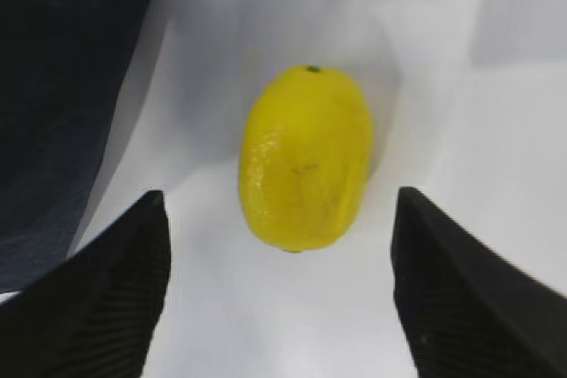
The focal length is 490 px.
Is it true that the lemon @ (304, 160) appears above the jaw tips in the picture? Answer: Yes
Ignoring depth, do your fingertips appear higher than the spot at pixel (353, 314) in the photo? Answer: Yes
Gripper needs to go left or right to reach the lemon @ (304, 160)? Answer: Right
